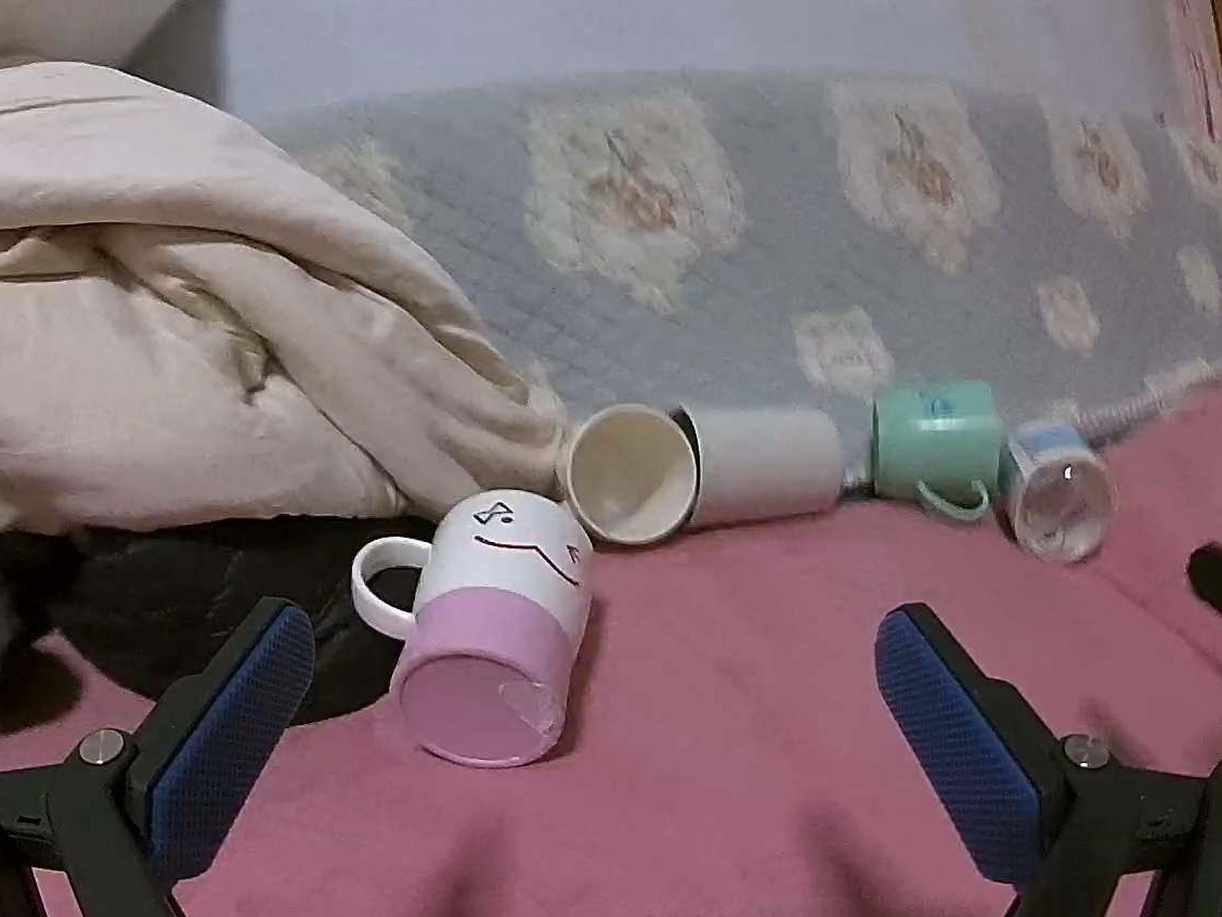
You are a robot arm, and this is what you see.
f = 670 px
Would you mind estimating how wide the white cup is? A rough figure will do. 7 centimetres
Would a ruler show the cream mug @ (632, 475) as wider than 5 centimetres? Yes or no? yes
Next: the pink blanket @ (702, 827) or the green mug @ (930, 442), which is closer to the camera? the pink blanket
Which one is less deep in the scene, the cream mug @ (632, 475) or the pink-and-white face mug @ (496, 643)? the pink-and-white face mug
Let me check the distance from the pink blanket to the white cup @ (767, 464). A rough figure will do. 26 centimetres
